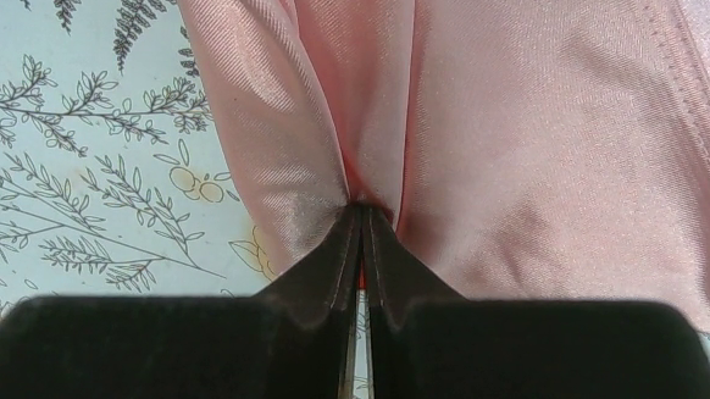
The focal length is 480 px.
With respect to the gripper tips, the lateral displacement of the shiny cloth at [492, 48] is 32 mm right.
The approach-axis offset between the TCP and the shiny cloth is 15 mm.
